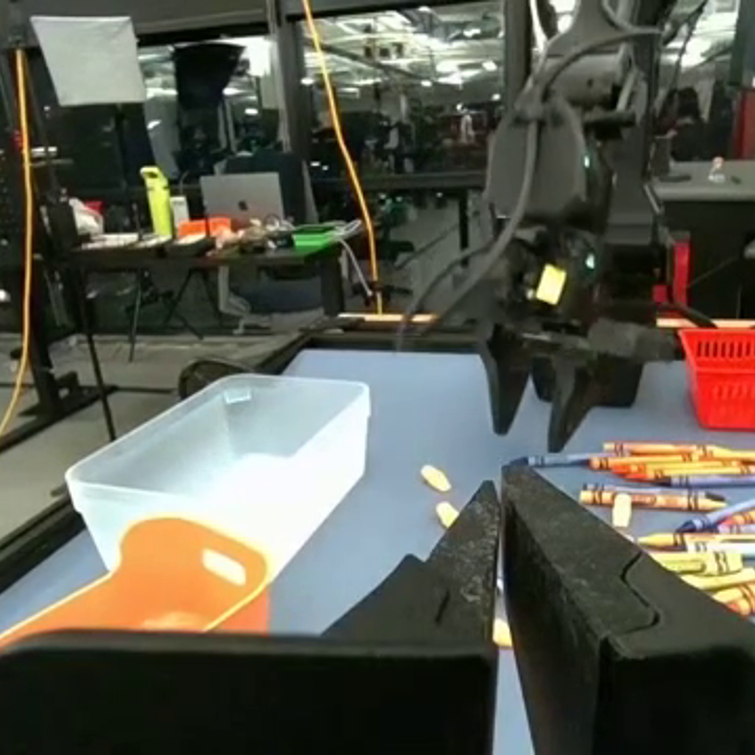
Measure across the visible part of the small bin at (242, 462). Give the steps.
True span ≈ 17.8 cm
Opposite edges: (77, 464), (355, 482)
Span in pixels = √((355 − 77)² + (482 − 464)²) = 279 px
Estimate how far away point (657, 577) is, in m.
0.070
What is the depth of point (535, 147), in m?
0.404
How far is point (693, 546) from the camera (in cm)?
39.8
